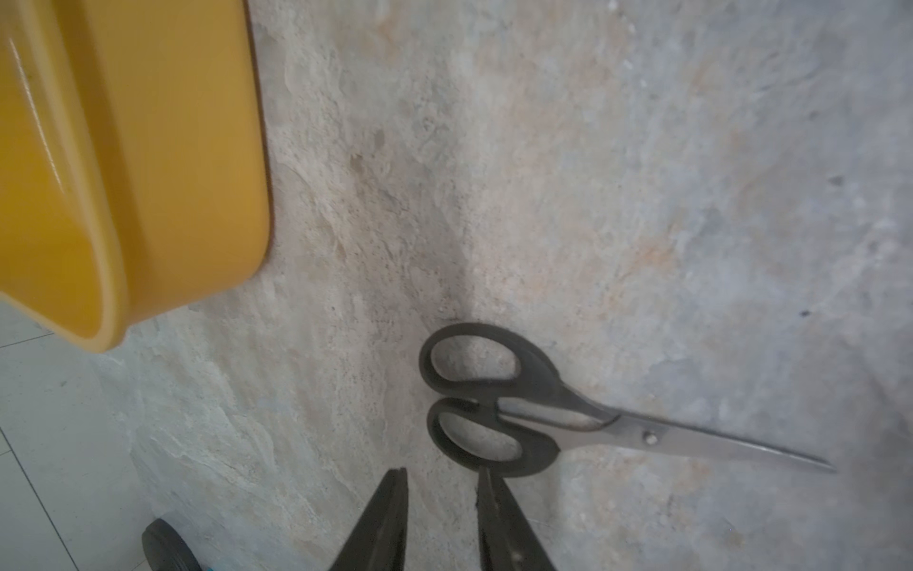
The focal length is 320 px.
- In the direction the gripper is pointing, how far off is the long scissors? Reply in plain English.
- Looks like 10 mm.
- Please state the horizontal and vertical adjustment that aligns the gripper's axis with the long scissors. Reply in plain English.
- You'd go 57 mm to the right and 7 mm up.
